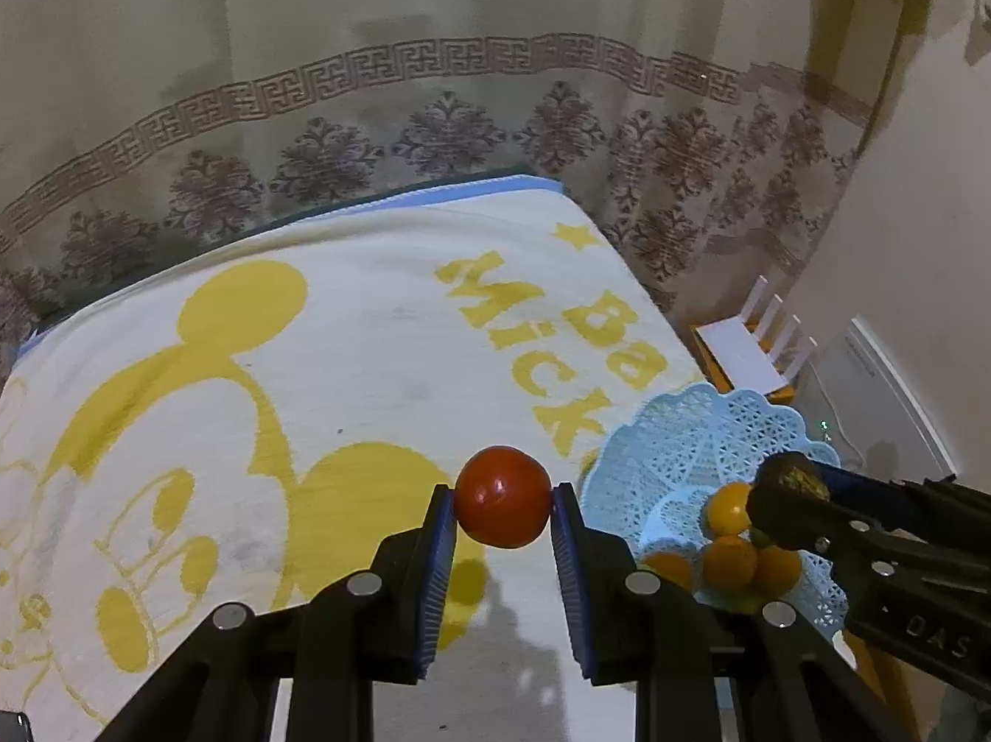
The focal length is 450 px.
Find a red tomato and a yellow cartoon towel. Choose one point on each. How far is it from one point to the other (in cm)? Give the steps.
Red tomato: at (501, 497), depth ≈ 11.3 cm
Yellow cartoon towel: at (359, 367), depth ≈ 36.0 cm
Offset in the image plane ≈ 12.4 cm
Depth offset = 36.0 − 11.3 = 24.7 cm
Total distance = √(offset in the image plane² + depth offset²) = √(12.4² + 24.7²) = 27.6 cm
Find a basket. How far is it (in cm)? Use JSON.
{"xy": [698, 441], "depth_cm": 30.6}
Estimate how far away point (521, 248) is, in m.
0.434
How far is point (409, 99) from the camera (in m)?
0.450
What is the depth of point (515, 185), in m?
0.529
